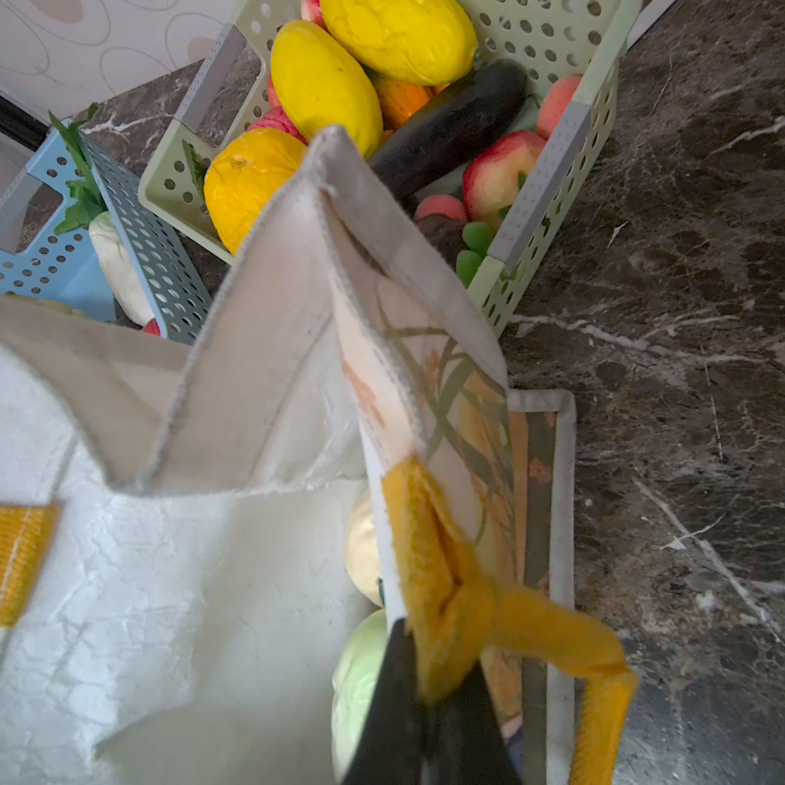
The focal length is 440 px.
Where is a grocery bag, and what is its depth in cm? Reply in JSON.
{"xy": [112, 600], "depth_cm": 17.4}
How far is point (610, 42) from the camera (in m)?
0.207
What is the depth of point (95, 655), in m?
0.173
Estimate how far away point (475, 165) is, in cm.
26.8
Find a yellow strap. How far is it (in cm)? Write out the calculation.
Position in the image: (465, 614)
Opposite edges: (431, 704), (532, 590)
Apparent span = sqrt((532 - 431)^2 + (704 - 590)^2) = 152 px
Physical span: about 2.7 cm
Distance = focal length * physical span / apparent span = 440 * 2.7 / 152 = 7.8 cm
